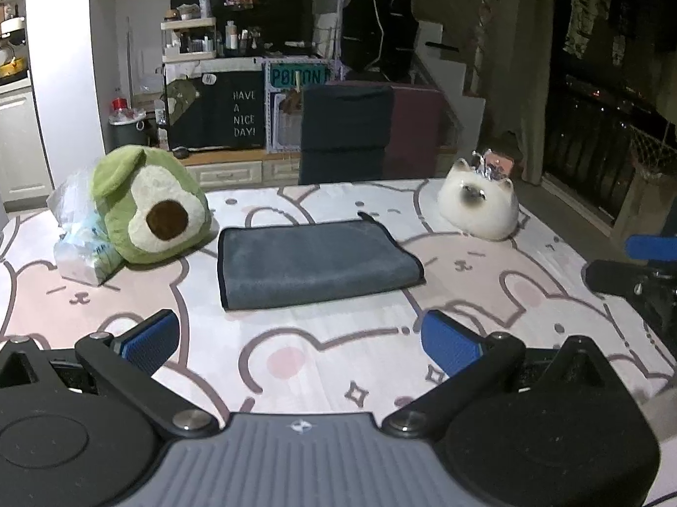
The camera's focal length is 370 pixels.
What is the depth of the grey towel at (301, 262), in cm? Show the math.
True size ≈ 29.9 cm
Edges: (217, 272), (406, 250)
Size in the image = √((406 - 217)² + (272 - 250)²) = 190 px
Depth = focal length × true size / size in the image = 370 × 29.9 / 190 = 58.2 cm
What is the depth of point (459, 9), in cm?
196.5
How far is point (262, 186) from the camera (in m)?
2.395
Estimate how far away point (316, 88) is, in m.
1.292
